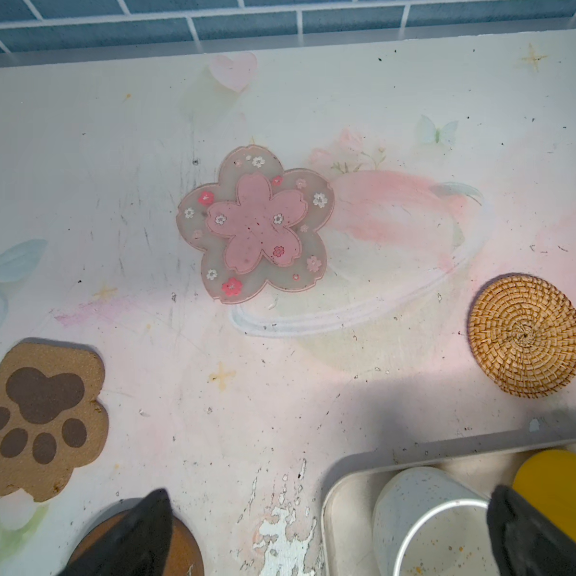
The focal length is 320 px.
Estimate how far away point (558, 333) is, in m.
0.30
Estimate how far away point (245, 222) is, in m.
0.32
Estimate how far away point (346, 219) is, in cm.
32.2
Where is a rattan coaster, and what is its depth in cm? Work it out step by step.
Location: (526, 335)
Endpoints: (477, 363), (573, 306)
Apparent size = sqrt((573 - 477)^2 + (363 - 306)^2) = 112 px
Physical size ≈ 10.9 cm
Depth = focal length * physical size / apparent size = 320 * 10.9 / 112 = 31.1 cm
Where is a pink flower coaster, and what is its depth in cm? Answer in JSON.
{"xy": [255, 224], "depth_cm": 31.8}
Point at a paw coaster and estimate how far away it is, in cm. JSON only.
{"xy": [37, 419], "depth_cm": 28.0}
